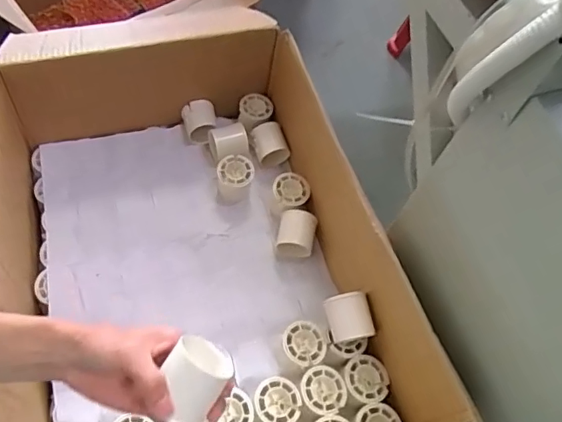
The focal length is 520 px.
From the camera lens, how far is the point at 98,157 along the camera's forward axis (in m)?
0.80

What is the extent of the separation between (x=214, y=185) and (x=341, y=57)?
2.338 feet

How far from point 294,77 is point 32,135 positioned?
1.398 feet

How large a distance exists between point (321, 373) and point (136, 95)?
48.9cm

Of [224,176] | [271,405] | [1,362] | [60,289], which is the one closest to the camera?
[1,362]

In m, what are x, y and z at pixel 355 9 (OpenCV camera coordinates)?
(0.225, -0.622, 1.593)

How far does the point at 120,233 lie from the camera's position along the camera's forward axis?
0.75m

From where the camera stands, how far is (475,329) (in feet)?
2.73

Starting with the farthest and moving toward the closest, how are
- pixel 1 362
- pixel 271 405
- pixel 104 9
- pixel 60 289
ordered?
1. pixel 104 9
2. pixel 60 289
3. pixel 271 405
4. pixel 1 362

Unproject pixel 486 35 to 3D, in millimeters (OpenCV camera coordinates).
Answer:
(169, -147, 442)

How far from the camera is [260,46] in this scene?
778 millimetres

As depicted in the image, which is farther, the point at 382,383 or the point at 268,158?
the point at 268,158

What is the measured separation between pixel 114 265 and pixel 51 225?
4.66 inches

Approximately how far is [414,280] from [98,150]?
542mm

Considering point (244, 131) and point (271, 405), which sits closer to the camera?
point (271, 405)

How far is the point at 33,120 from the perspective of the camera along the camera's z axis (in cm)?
77.3

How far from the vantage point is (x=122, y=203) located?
769 millimetres

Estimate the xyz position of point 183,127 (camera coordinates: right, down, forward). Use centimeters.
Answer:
(-16.4, -14.1, 85.2)

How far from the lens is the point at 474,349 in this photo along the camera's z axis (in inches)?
32.62

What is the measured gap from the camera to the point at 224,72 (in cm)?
80.4

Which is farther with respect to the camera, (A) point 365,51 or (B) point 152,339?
(A) point 365,51

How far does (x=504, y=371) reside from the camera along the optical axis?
81.4cm

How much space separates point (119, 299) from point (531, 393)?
1.970 feet
